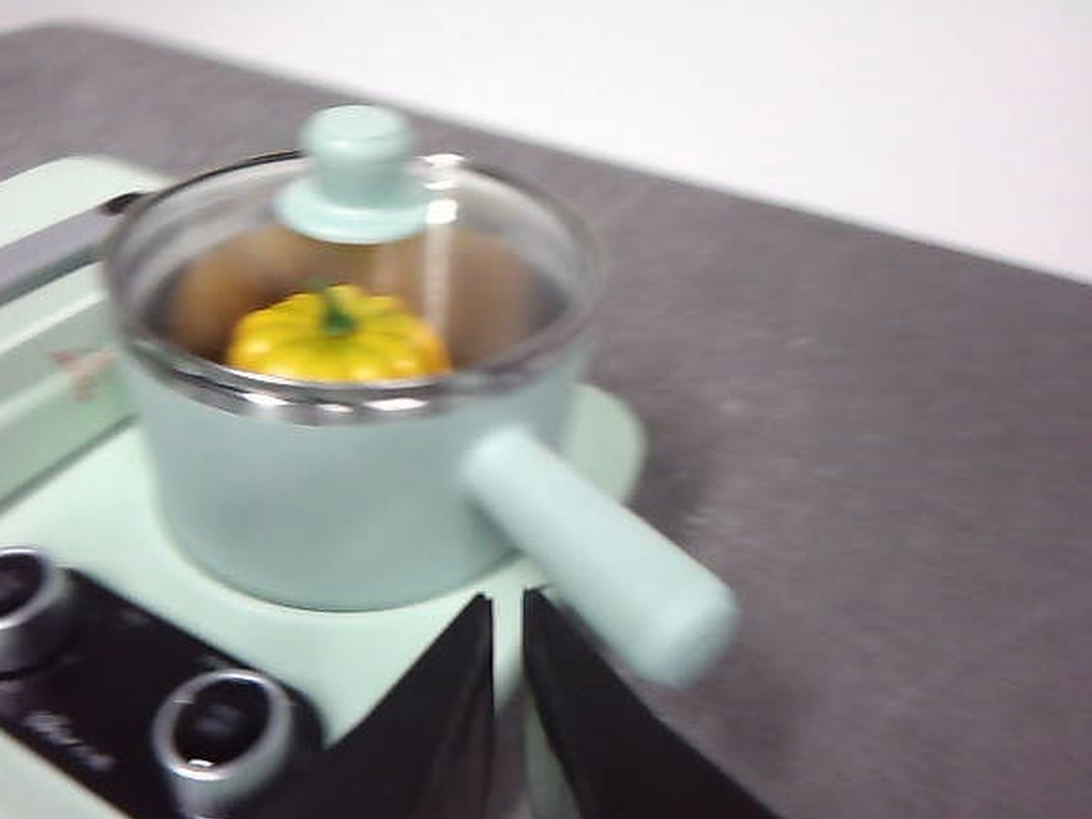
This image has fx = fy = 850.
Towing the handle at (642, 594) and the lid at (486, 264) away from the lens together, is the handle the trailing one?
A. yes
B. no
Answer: A. yes
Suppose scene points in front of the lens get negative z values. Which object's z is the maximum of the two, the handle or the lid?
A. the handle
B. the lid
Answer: A. the handle
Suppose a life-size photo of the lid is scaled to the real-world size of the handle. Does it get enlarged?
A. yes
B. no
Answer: B. no
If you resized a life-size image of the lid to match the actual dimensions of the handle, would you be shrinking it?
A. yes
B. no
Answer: A. yes
